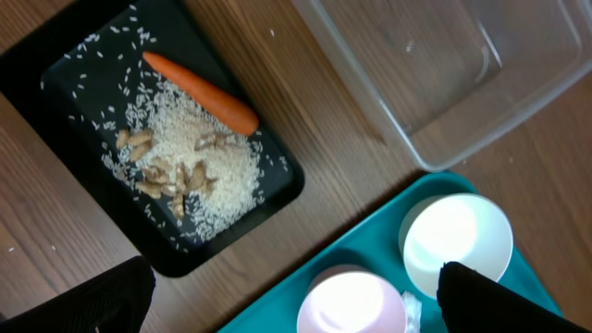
Along the gripper's own axes, the shallow black rectangular tray near (33, 63) is offset from the fingertips by 0.261 meters left, 0.035 meters up and 0.239 meters forward.
The axial distance from the jaws to the white bowl near (455, 226) is 0.216 meters.
Lining the jaws up with the pink bowl near (352, 303) requires a translation of 0.068 meters right and 0.236 meters down.
In the left-right direction, the white bowl near (455, 226) is displaced from the claw by 0.187 meters right.
From the lens, the pink bowl near (352, 303) is about 0.363 meters away.
